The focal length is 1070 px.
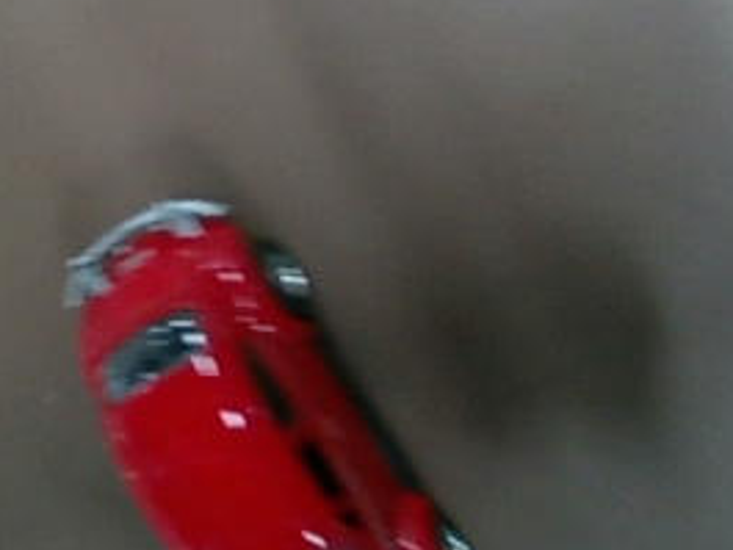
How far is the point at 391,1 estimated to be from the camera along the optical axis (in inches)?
8.09

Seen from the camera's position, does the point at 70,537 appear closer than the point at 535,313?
No

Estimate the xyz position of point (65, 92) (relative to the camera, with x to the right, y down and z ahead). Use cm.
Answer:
(-6.3, -3.8, 22.1)

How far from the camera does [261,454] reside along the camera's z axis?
0.624 ft

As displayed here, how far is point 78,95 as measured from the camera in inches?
8.68

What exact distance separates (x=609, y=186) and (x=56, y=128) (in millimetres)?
114

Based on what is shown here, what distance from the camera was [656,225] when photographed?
20.8cm

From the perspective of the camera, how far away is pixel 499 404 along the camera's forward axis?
0.223 m

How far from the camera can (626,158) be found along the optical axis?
20.6 cm

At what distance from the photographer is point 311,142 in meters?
0.215

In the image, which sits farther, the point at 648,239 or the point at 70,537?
the point at 70,537

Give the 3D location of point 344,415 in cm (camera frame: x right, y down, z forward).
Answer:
(-0.4, 2.7, 20.3)

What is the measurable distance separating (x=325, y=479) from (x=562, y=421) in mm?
55

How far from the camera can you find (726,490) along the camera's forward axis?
219 millimetres

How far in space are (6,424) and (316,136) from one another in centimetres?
10.0

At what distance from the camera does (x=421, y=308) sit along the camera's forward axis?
0.722ft

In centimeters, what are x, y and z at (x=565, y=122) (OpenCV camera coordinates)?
(3.8, -2.9, 20.6)

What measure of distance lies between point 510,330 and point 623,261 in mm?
26

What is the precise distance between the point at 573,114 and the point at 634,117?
0.011m

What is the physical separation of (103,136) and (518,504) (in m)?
0.116
